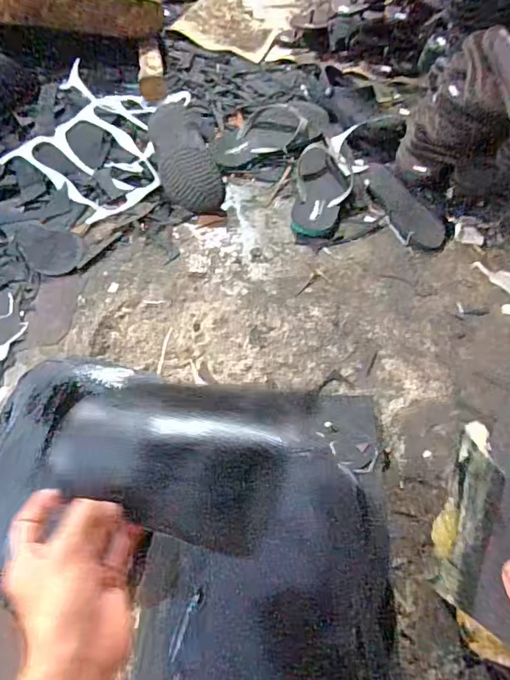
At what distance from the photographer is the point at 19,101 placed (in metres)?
0.992

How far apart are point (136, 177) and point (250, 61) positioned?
1.620ft

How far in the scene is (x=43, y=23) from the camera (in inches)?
40.84

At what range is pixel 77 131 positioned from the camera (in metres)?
1.001

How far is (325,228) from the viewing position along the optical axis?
922 mm

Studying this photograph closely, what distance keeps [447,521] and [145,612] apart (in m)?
0.384

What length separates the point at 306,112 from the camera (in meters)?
1.046

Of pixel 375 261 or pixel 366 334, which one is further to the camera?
pixel 375 261

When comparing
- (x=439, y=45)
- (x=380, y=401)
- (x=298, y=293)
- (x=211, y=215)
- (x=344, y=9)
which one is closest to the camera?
(x=380, y=401)

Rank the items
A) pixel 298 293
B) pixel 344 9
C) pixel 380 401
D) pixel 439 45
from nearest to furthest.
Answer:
pixel 380 401
pixel 298 293
pixel 439 45
pixel 344 9

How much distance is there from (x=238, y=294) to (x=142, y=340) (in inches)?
7.02

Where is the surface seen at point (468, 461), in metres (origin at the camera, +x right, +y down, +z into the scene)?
(0.132, 0.075, 0.307)

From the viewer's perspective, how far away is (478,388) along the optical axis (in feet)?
2.425

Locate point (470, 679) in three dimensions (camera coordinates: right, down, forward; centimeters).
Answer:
(23.2, 36.6, 53.6)

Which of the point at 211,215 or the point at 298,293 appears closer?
the point at 298,293

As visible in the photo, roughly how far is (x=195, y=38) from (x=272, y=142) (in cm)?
46.9

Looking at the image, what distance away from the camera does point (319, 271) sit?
2.839 ft

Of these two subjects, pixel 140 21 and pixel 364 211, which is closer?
pixel 364 211

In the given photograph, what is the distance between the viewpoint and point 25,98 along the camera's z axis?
3.304ft

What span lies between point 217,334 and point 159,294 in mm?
124

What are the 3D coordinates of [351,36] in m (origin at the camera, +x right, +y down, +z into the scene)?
(0.242, -0.761, 1.251)

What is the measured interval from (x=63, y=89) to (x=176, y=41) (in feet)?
1.175

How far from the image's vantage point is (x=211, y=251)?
34.72 inches
